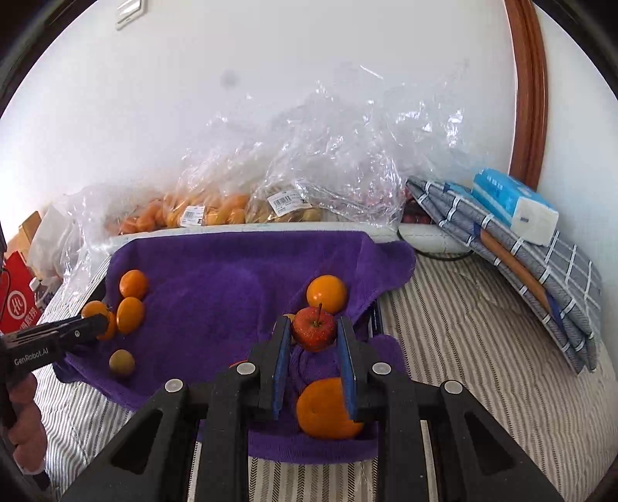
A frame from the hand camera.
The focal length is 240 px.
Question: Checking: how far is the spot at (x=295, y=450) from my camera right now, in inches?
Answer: 3.8in.

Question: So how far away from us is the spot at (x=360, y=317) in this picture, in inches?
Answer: 7.3in.

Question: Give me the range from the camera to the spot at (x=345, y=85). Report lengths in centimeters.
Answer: 25.2cm.

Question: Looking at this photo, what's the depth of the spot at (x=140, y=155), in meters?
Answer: 0.360m.

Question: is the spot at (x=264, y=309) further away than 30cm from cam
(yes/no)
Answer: No.

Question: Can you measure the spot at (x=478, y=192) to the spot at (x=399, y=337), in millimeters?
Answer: 295mm.

